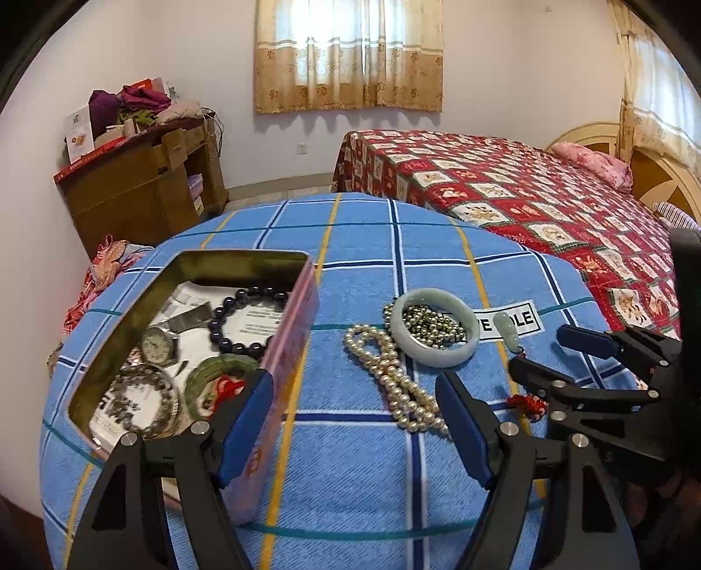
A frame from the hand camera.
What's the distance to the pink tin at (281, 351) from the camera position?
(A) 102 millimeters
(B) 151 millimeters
(B) 151 millimeters
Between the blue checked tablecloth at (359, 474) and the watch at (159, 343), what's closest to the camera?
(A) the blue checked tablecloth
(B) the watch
(A) the blue checked tablecloth
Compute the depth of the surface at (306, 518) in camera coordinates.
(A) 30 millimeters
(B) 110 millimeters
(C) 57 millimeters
(B) 110 millimeters
